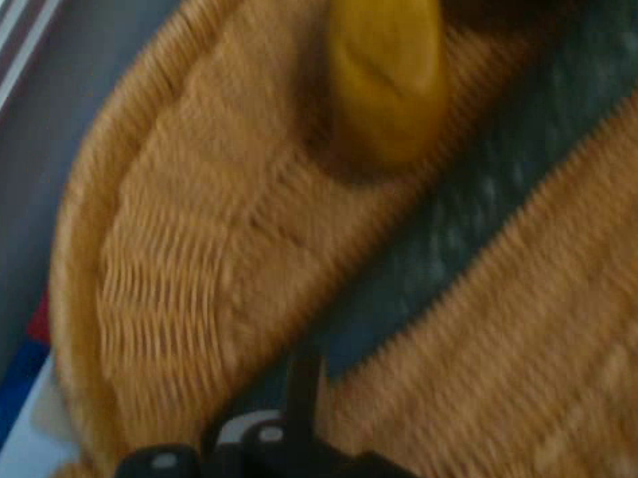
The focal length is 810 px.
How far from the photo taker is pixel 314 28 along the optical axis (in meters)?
0.370

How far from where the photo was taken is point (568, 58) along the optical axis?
12.30 inches

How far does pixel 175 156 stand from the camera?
341mm

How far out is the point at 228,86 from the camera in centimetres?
35.3

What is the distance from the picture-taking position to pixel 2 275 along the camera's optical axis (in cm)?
62.9

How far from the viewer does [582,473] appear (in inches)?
12.82

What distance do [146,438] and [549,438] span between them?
16.1 centimetres

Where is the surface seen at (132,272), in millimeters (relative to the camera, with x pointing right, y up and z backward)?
(-75, -14, -333)

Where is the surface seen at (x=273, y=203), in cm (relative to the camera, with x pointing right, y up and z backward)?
(-2.0, 1.5, -35.9)

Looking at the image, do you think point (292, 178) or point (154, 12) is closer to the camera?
point (292, 178)

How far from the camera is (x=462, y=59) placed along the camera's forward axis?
37.1cm

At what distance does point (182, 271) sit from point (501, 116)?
14.6cm

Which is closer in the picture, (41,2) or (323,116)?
(323,116)

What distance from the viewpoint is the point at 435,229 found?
0.319m

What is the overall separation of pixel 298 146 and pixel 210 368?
105 millimetres

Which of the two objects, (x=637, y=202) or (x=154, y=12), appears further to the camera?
(x=154, y=12)

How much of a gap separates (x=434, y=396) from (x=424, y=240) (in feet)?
0.224

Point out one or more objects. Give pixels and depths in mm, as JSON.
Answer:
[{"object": "yellow vegetable", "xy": [385, 53], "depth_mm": 320}]
